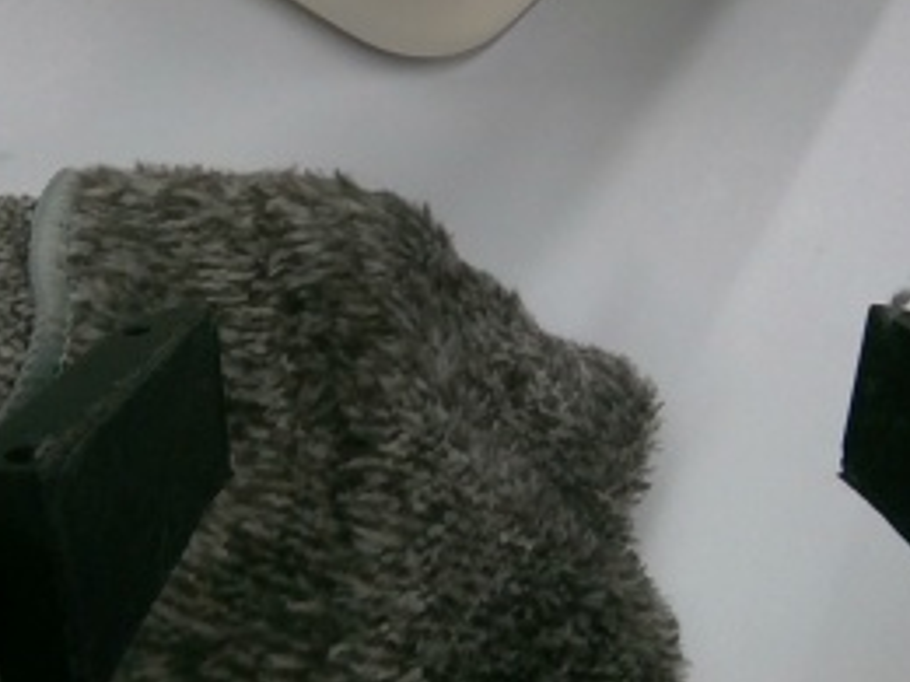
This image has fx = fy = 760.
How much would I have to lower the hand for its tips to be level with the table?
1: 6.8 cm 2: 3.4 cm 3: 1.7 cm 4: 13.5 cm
1: 6.8 cm
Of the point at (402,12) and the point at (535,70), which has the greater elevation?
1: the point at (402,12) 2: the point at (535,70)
1: the point at (402,12)
